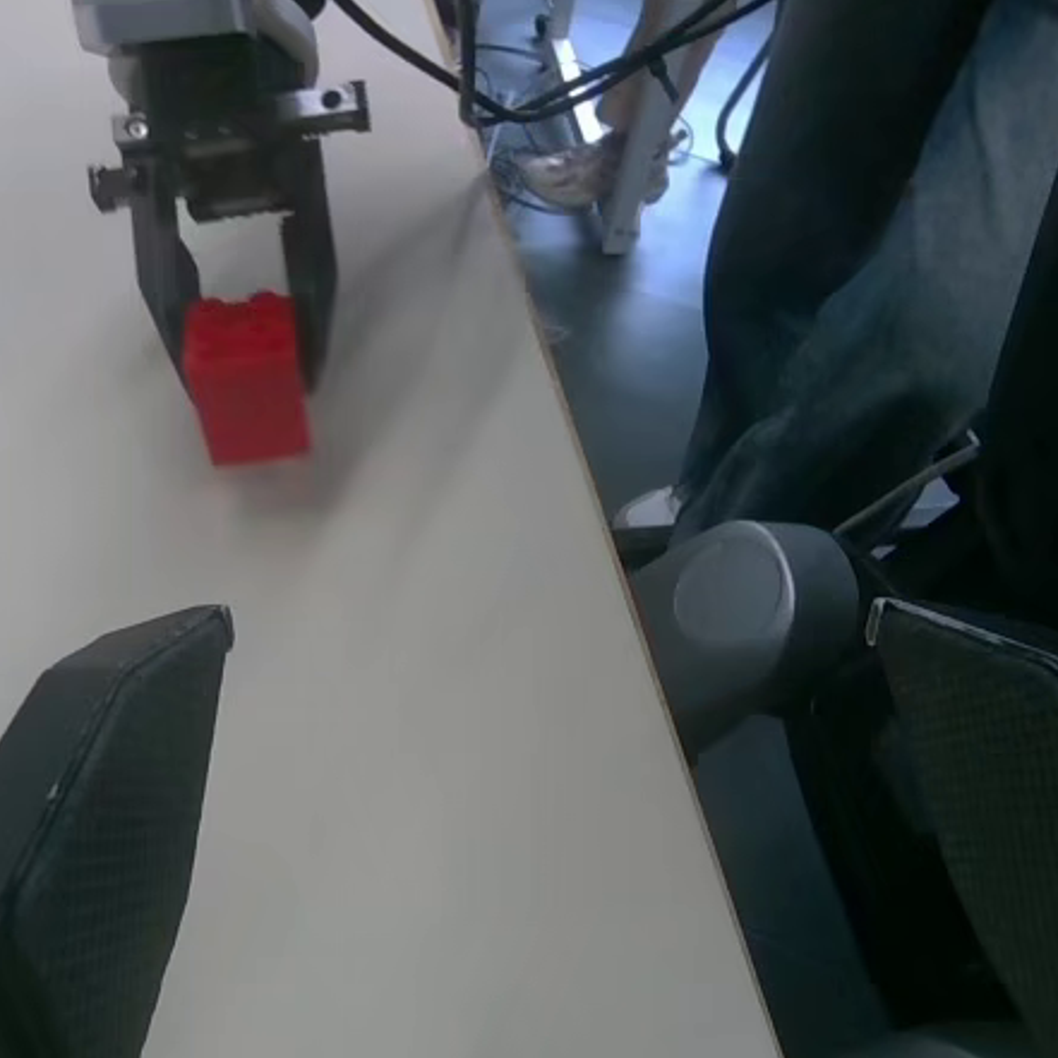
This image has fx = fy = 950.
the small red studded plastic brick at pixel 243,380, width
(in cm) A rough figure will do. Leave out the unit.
3
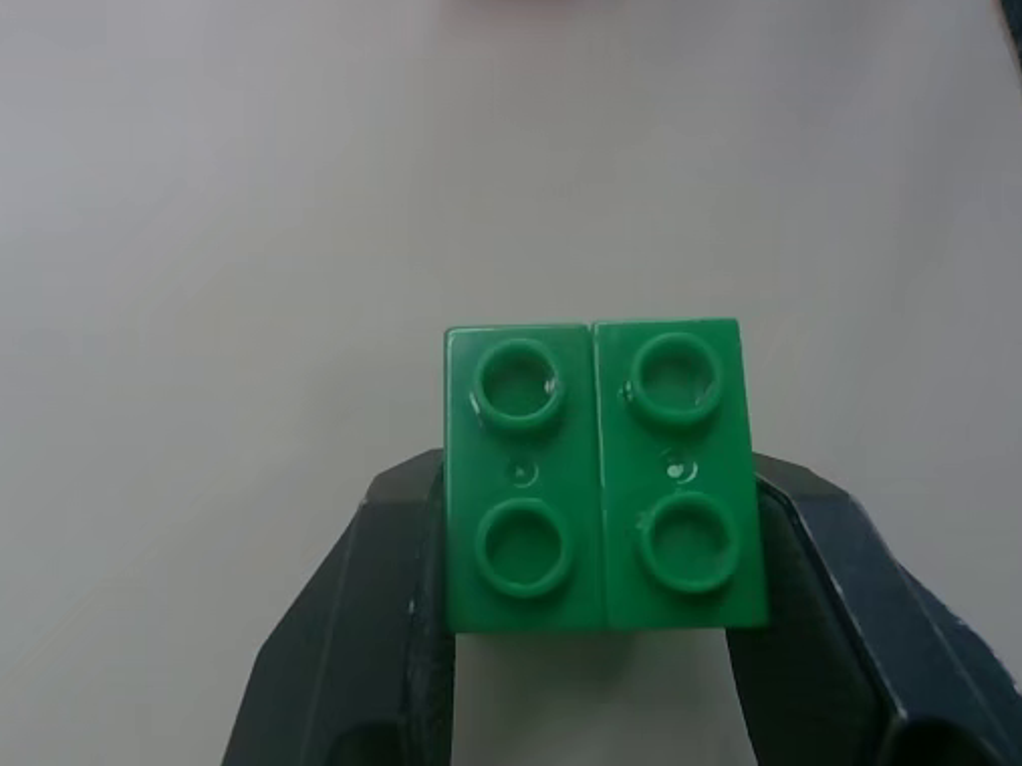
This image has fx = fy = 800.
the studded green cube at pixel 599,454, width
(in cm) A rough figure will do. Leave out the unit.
3
